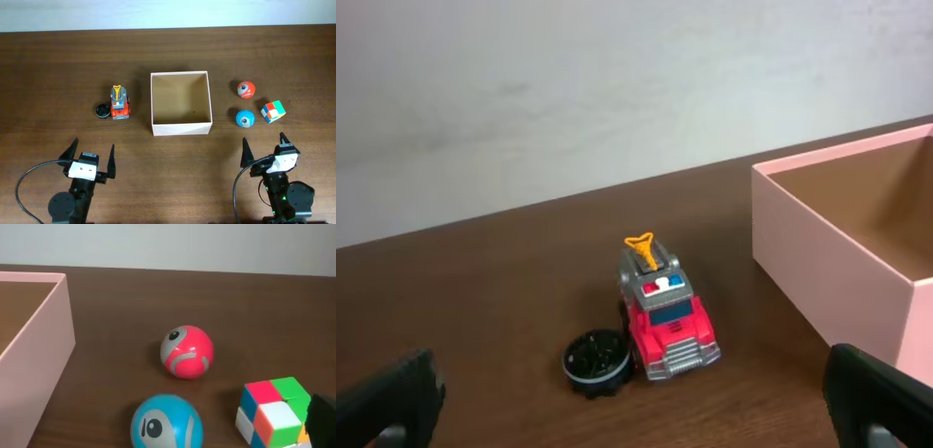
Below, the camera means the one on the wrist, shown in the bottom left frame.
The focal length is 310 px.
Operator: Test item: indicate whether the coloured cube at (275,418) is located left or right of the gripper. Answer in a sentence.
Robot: Relative to the end effector, the coloured cube at (275,418) falls on the right.
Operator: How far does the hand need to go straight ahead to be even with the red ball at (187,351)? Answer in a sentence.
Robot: Ignoring sideways offset, the red ball at (187,351) is ahead of the fingertips along the gripper's pointing direction by 20.3 centimetres.
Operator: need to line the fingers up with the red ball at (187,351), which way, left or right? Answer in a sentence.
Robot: Horizontally, the red ball at (187,351) is offset from the gripper to the right.
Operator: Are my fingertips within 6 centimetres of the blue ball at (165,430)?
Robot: nope
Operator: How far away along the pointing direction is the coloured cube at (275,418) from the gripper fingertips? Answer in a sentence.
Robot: The along-axis distance from the fingertips to the coloured cube at (275,418) works out to 11.2 centimetres.
